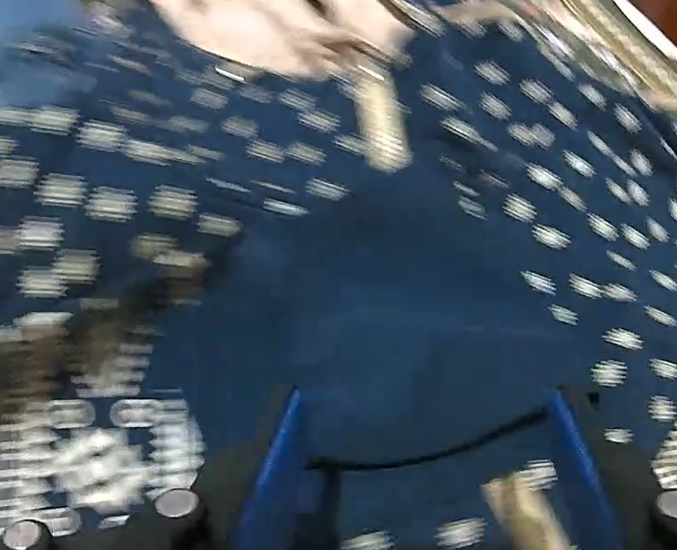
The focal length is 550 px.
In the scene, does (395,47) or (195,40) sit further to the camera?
(195,40)

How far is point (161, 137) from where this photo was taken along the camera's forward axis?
22.3cm

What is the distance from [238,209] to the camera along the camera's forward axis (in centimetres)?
22.7

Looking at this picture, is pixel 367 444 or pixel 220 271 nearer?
pixel 367 444

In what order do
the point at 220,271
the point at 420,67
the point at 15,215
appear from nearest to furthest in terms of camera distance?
the point at 15,215 < the point at 220,271 < the point at 420,67

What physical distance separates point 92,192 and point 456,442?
0.168m

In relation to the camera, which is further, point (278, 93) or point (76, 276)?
point (278, 93)

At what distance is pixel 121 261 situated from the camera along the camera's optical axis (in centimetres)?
20.3

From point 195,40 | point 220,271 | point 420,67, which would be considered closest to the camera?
point 220,271

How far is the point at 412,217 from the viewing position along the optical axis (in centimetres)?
24.6

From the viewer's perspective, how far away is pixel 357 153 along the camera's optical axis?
0.260 metres

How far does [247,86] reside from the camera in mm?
276

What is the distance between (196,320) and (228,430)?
0.046 metres

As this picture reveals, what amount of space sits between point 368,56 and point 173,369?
18.0cm

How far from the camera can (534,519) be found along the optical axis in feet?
0.556

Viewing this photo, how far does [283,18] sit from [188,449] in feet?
0.794

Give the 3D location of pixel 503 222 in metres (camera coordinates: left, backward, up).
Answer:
(-0.077, -0.249, 0.025)

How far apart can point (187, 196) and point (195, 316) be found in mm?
48

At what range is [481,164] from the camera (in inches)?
10.19

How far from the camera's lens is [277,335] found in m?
0.218

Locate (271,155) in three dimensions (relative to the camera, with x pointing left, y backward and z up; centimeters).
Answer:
(3.2, -25.3, 5.5)

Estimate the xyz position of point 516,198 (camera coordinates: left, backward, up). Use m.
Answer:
(-0.085, -0.254, 0.037)

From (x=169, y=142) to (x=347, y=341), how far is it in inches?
4.42
